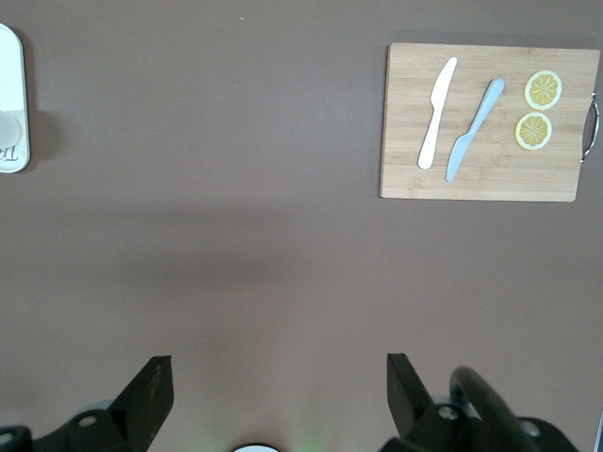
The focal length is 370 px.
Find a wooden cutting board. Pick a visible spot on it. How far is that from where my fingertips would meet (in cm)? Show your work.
Where the fingertips would meet: at (279, 360), depth ≈ 16.4 cm
Wooden cutting board: at (497, 171), depth ≈ 59.5 cm
Forward = object depth - fingertip depth = 59.5 - 16.4 = 43.1 cm
Right of the fingertips ≈ 32.9 cm
Down from the fingertips ≈ -15.1 cm
Total distance = √(forward² + right² + down²) = √(43.1² + 32.9² + (-15.1)²) = 56.3 cm
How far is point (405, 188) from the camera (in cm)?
59.6
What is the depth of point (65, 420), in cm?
66.9
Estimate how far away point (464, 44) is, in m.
0.567
